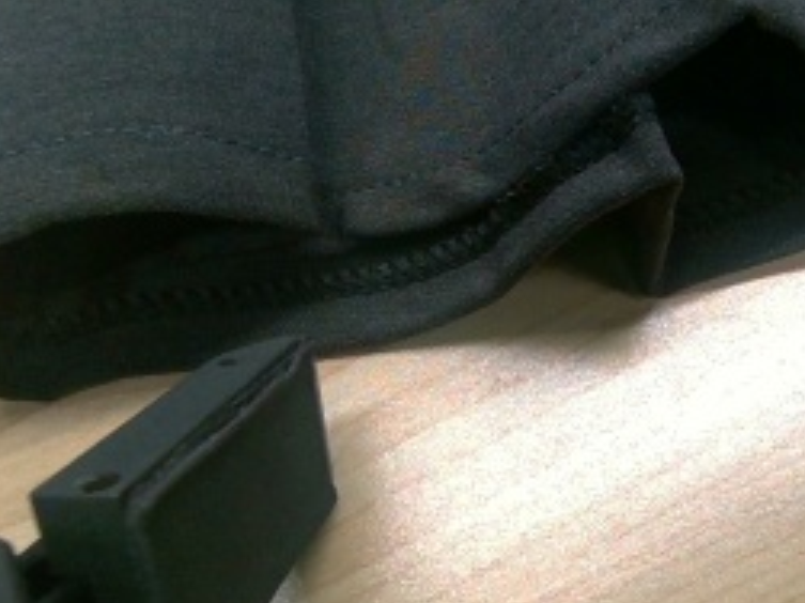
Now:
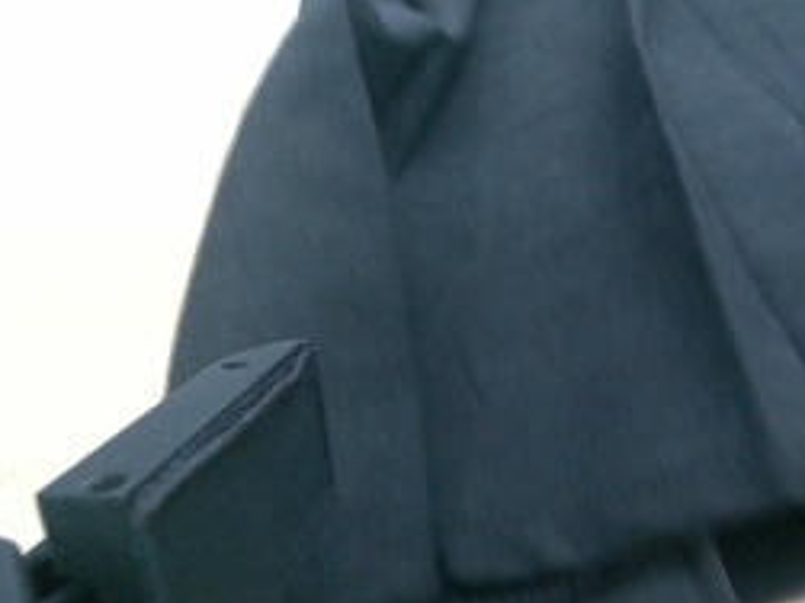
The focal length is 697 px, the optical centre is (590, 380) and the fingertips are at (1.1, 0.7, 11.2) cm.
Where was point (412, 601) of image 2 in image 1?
[300, 258]
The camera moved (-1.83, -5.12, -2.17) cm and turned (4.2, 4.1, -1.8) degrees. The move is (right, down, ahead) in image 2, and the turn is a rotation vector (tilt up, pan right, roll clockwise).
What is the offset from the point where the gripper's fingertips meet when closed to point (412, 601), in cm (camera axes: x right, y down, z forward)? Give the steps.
In image 1: (300, 258)
Lens distortion: small
Without the rotation = (300, 258) rotated by (-4.2, -4.1, 1.8) degrees = (246, 297)
Disparity in y = 297 - 601 = -304 px
Pixels from centre = 297 - 380 = -83 px
Depth = (focal length * move down - pixels from centre * move ahead) / disparity = (697 * (-5.12) - (-83) * (-2.17)) / (-304) = (-3568.64 - 180.11) / (-304) = -3748.75 / (-304) = 12.3 cm
Right of the camera = (x - centre x) * depth / focal length = (412 - 590) * 12.3 / 697 = -3.1 cm
Down from the camera = (y - centre y) * depth / focal length = (601 - 380) * 12.3 / 697 = 3.9 cm
From the fingertips = (right, down, depth) - fingertips = (-3.1, 3.9, 12.3) - (1.1, 0.7, 11.2) = (-4.2, 3.2, 1.1) cm
Between the fingers? no
